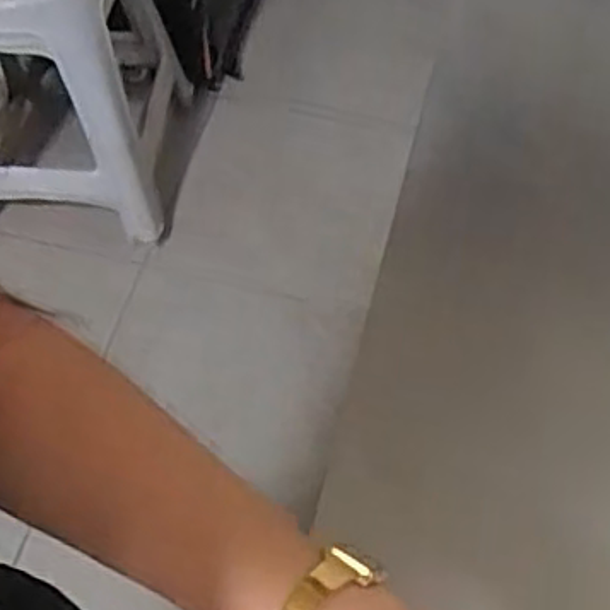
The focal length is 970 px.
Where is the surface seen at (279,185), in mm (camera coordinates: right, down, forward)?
(-46, -214, 1729)

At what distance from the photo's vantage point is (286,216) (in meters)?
1.694

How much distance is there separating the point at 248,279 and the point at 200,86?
45.2 cm

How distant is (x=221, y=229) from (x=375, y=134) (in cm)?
31.9

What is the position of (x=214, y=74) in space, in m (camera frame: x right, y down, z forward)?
(-0.173, -0.441, 1.848)

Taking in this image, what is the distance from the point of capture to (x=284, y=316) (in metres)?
1.605

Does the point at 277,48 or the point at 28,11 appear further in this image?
the point at 277,48

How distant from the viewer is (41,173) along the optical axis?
1.535m

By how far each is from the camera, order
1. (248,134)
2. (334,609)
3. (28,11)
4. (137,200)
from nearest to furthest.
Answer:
1. (334,609)
2. (28,11)
3. (137,200)
4. (248,134)

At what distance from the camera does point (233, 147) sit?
178.8 centimetres

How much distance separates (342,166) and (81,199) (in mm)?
454

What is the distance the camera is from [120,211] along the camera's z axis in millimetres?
1603

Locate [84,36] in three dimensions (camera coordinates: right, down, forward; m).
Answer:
(-0.317, -0.386, 1.385)

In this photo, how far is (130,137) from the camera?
1.546 metres

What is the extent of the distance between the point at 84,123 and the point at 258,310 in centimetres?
41.1

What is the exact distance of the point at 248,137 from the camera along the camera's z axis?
1.796m

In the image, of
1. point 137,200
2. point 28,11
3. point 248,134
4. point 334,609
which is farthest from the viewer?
point 248,134

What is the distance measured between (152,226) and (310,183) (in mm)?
288

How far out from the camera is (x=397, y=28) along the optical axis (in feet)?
5.866

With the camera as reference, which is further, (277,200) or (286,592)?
(277,200)

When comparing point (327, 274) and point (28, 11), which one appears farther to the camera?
point (327, 274)

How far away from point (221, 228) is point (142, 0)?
408mm

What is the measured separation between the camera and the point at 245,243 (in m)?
1.688
